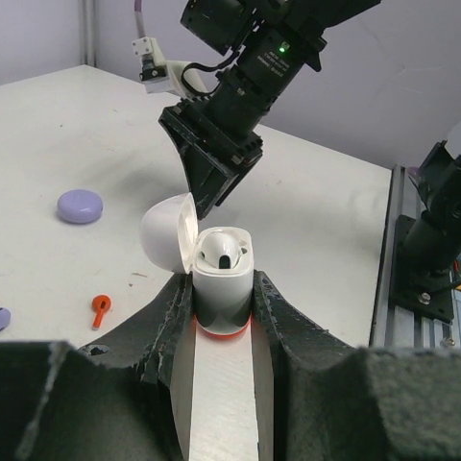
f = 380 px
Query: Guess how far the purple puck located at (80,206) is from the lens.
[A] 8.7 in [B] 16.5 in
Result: B
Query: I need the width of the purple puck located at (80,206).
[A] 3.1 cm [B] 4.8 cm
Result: B
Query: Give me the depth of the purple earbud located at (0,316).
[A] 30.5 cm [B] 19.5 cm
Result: A
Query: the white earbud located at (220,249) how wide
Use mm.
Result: 14 mm
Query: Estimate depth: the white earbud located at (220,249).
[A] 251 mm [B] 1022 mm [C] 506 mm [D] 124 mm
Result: D
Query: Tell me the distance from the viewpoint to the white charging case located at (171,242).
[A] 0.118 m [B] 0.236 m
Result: A
